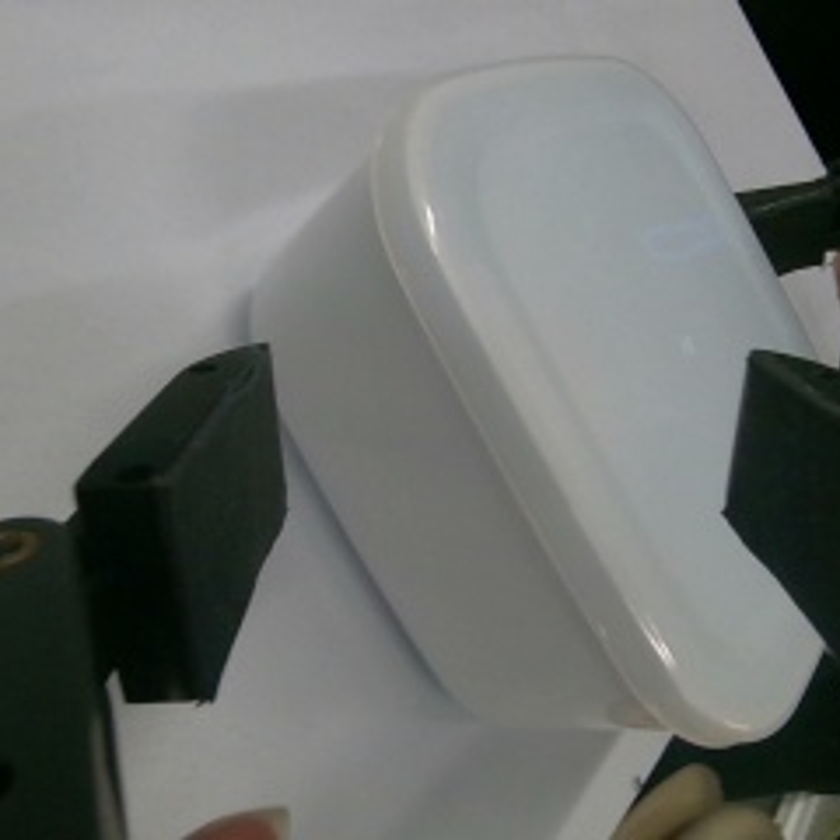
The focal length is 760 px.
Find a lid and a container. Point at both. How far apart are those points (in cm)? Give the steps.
Lid: at (589, 281), depth ~ 13.2 cm
Container: at (516, 306), depth ~ 11.6 cm
Difference across the image ~ 1.6 cm
Depth difference = 13.2 - 11.6 = 1.6 cm
Straight-line distance = sqrt(difference across the image**2 + depth difference**2) = sqrt(1.6**2 + 1.6**2) = 2.3 cm
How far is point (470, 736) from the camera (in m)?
0.17
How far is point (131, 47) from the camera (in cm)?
16.3
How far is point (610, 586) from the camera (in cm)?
11.3
